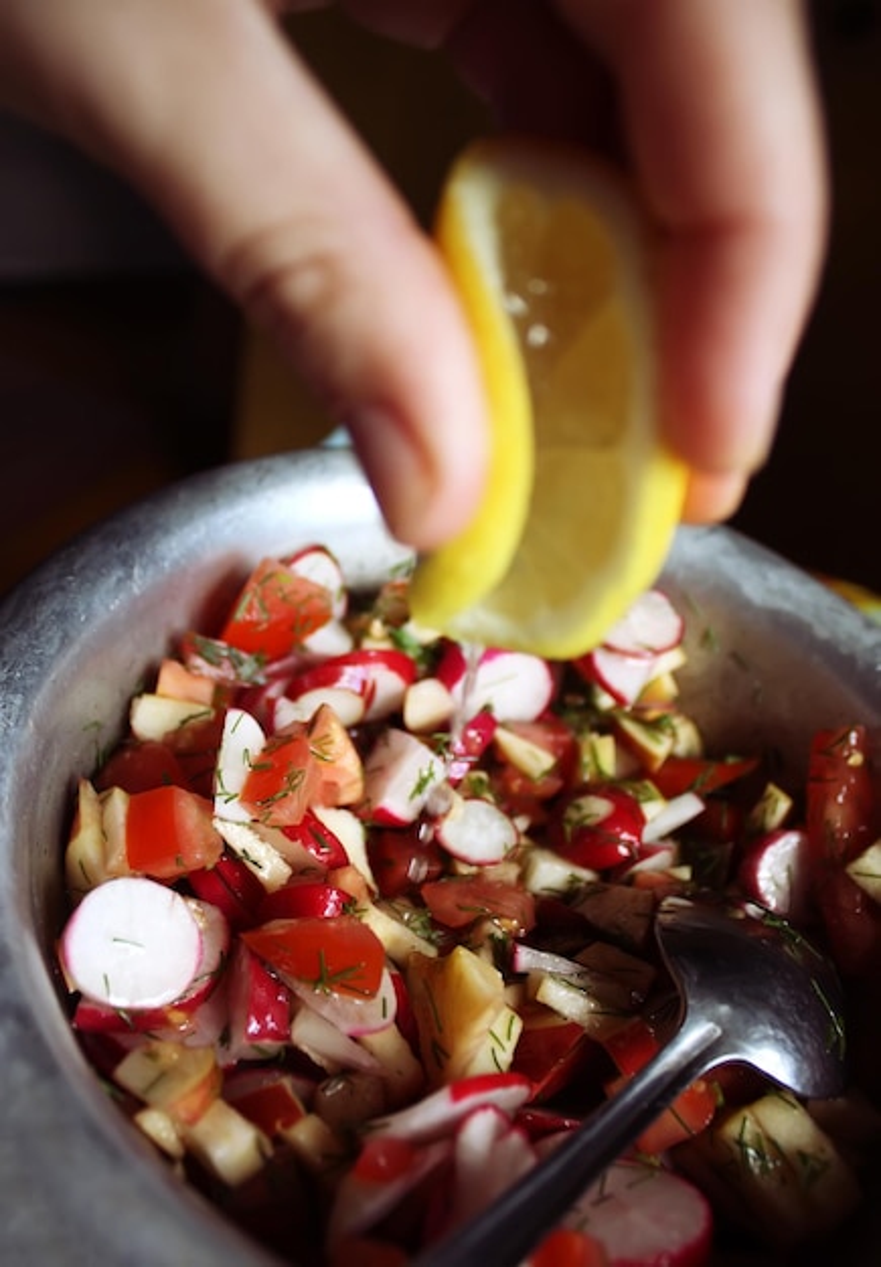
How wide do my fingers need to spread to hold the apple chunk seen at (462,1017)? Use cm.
1.3 cm.
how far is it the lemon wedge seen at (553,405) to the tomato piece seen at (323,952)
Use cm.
8.7 cm.
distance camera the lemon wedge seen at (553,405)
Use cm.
24.9 cm.
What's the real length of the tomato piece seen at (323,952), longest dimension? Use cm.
2.1 cm.
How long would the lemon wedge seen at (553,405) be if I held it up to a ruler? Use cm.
6.4 cm.
